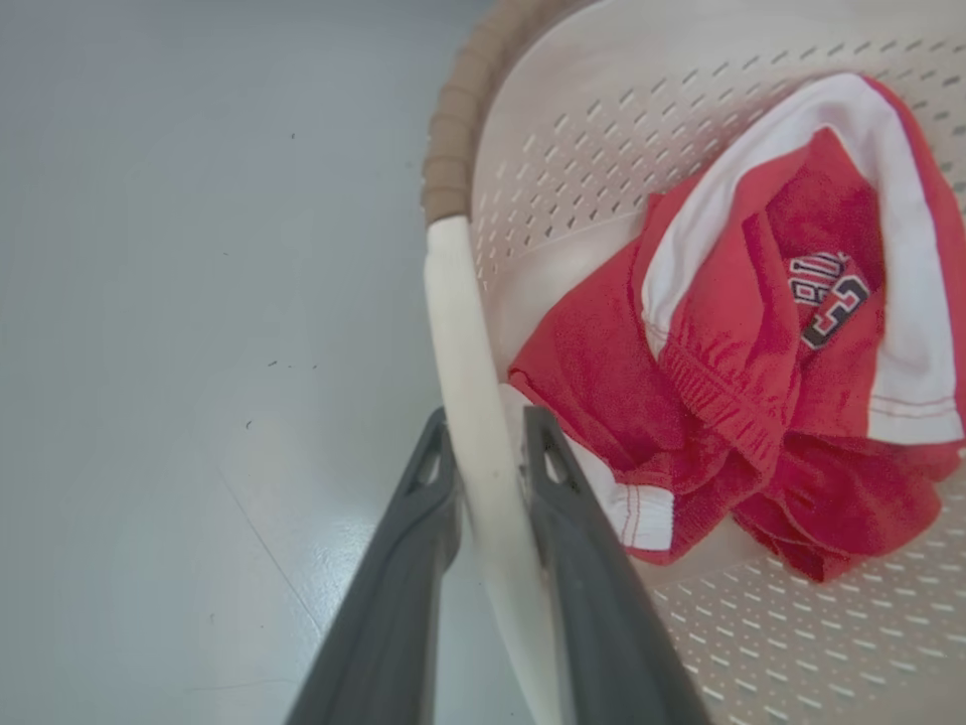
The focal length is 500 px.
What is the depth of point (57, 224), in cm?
24.6
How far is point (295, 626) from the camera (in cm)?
23.8
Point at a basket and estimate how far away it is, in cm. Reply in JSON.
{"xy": [867, 644], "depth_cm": 17.9}
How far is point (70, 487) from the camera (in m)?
0.235
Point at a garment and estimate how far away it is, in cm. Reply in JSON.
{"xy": [746, 361], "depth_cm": 18.0}
